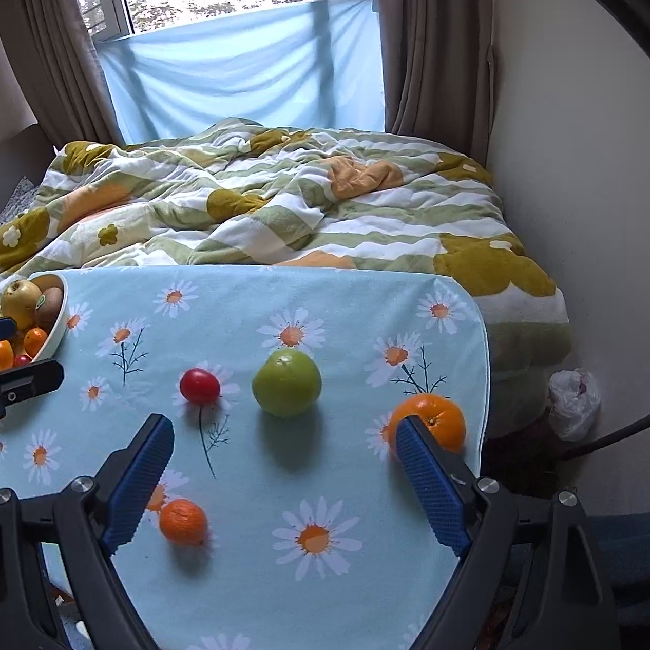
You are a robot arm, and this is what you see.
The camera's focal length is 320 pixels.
Question: If the green fruit @ [288, 382] tows the small orange fruit @ [183, 521] behind it, which way is the pair heading in the image, left or right?
Answer: right

Question: Suppose a light puff of air blows the green fruit @ [288, 382] slightly toward the camera's right. Do the green fruit @ [288, 382] and the small orange fruit @ [183, 521] end up further apart or closer together?
Answer: further apart

Question: With a dark bar growing down from the image's top, would the small orange fruit @ [183, 521] stay uncovered longer than the small red tomato @ [199, 387]?
Answer: yes

